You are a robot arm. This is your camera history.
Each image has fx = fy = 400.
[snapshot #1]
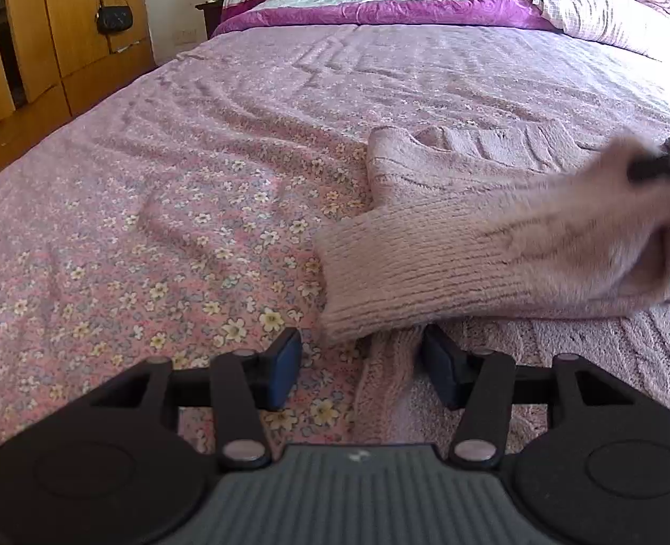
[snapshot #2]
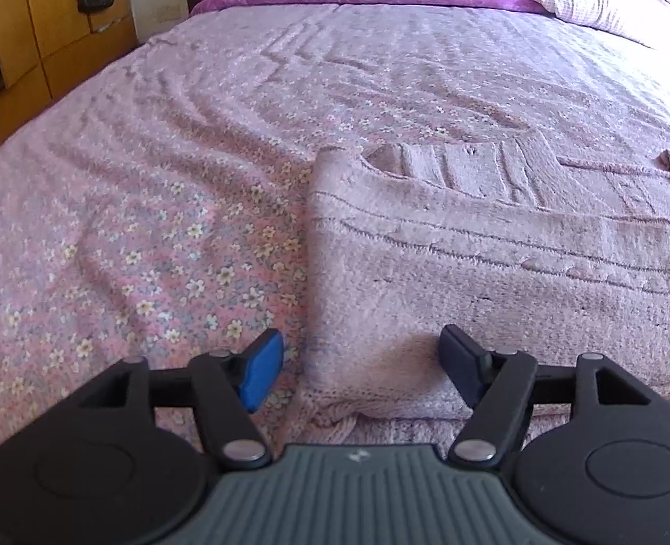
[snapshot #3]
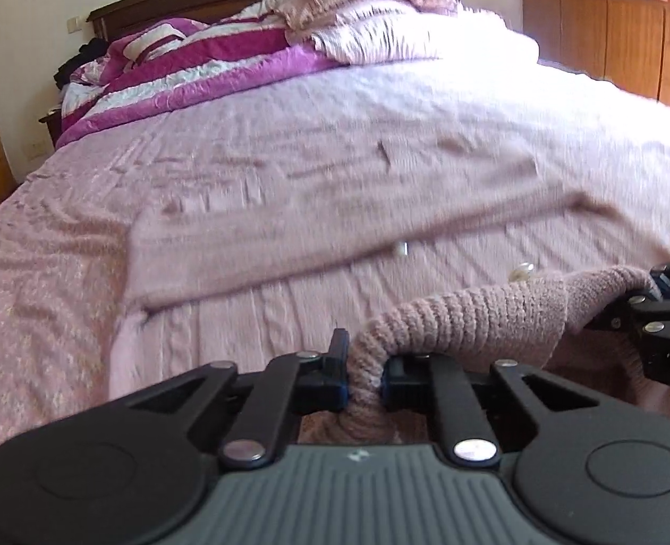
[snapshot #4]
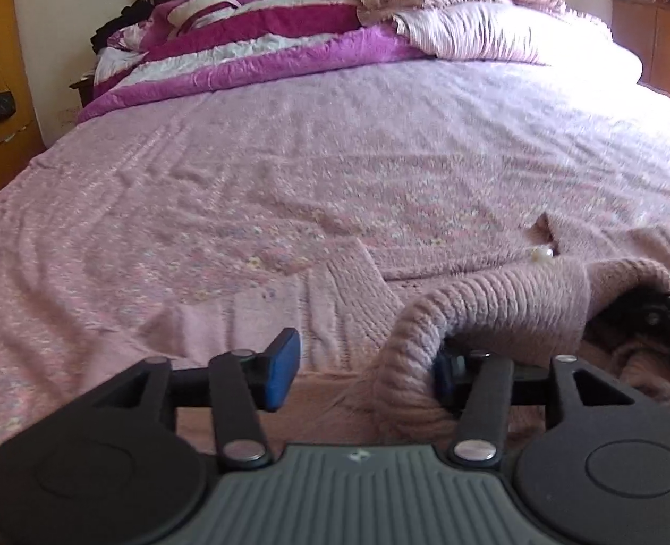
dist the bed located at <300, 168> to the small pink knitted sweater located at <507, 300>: 34 cm.
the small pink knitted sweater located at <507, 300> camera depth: 12 cm.
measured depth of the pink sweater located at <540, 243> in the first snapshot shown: 15 cm.
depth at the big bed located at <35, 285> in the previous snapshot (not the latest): 35 cm.
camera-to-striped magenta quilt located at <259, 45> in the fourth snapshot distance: 116 cm.
